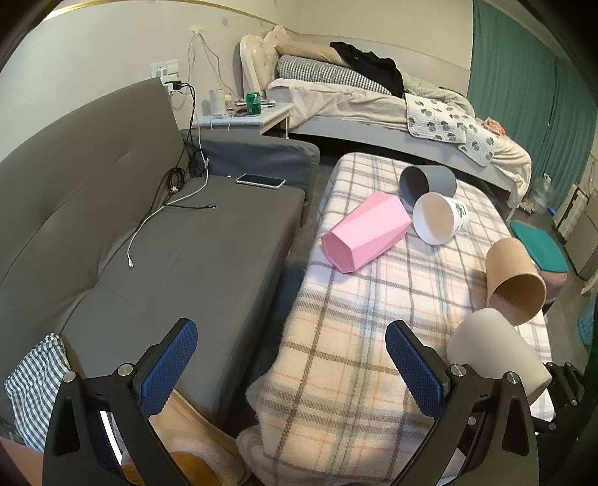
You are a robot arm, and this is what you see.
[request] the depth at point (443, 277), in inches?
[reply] 10 inches
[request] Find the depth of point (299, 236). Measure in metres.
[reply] 0.87 metres
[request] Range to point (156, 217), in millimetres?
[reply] 647 millimetres
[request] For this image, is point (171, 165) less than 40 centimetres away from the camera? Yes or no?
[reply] no
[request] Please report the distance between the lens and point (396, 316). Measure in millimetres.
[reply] 211 millimetres
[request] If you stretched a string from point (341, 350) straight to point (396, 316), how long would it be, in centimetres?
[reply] 7 centimetres
